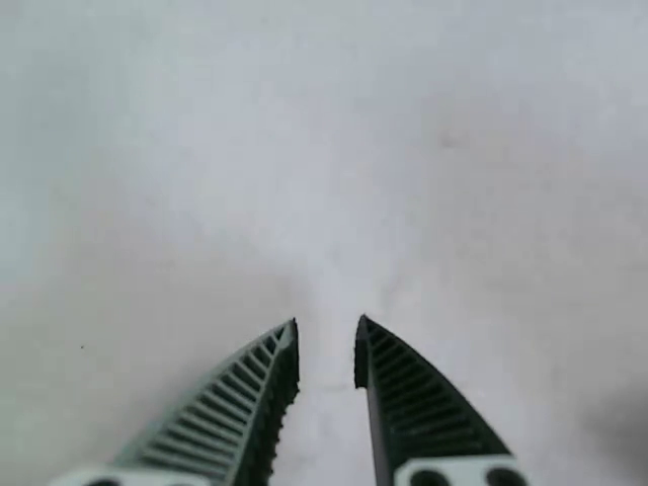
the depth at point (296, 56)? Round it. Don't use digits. Seventeen centimetres.
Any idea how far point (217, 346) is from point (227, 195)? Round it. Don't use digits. Five centimetres.
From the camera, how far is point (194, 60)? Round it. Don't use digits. Seventeen centimetres.
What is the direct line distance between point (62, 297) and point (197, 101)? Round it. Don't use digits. Eight centimetres.
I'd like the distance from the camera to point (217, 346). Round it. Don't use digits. Sixteen centimetres.
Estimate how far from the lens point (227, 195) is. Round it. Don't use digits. Sixteen centimetres.
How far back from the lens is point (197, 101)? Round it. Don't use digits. Seventeen centimetres.
